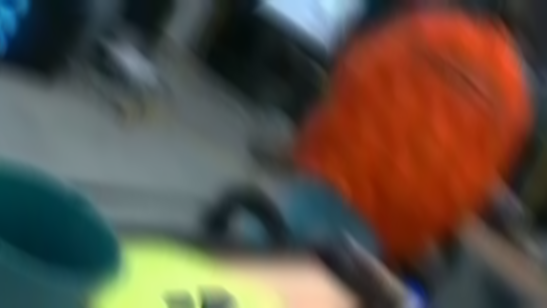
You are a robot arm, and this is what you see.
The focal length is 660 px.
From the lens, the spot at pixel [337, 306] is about 0.74 metres away.
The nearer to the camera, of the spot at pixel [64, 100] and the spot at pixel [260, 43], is the spot at pixel [64, 100].
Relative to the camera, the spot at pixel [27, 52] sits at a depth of 3.33 metres.
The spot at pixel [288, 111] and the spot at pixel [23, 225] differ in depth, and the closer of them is the spot at pixel [23, 225].
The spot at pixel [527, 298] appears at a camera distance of 1.95 metres.
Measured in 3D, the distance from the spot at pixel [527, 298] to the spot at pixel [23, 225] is 1.88 metres.
